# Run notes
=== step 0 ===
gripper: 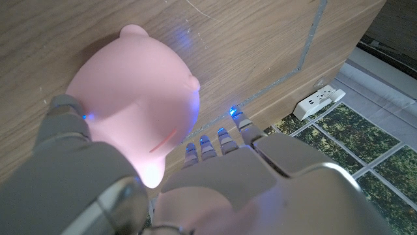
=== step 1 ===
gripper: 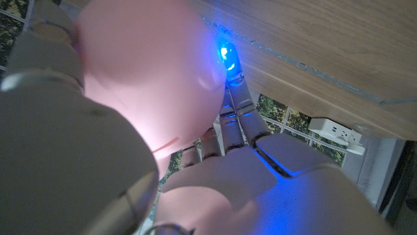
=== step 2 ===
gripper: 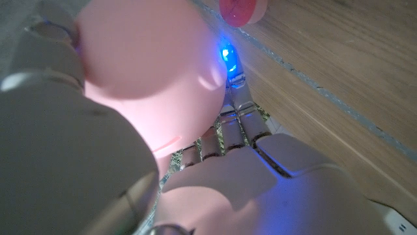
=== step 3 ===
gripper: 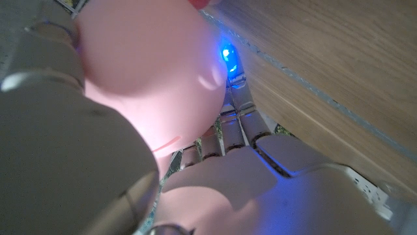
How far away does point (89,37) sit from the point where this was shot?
roughly 7.2 centimetres

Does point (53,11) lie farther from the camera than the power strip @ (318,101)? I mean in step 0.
no

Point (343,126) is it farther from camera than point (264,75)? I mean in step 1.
yes

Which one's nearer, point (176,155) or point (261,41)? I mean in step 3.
point (261,41)

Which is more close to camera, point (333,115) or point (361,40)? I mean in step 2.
point (361,40)

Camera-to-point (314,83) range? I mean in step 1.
roughly 34.2 centimetres

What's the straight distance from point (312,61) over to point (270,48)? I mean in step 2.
roughly 8.3 centimetres

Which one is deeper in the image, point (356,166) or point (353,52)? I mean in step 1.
point (356,166)

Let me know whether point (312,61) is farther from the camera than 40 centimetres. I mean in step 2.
no

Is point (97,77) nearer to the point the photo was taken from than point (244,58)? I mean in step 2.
yes

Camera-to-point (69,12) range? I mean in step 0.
roughly 13.6 centimetres

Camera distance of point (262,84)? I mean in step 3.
roughly 39.3 centimetres

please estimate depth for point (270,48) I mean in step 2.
roughly 30.2 centimetres

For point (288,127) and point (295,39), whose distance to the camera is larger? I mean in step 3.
point (288,127)

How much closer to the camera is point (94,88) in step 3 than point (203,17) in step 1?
22.1 centimetres

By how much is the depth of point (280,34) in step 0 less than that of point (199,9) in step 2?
12.0 centimetres

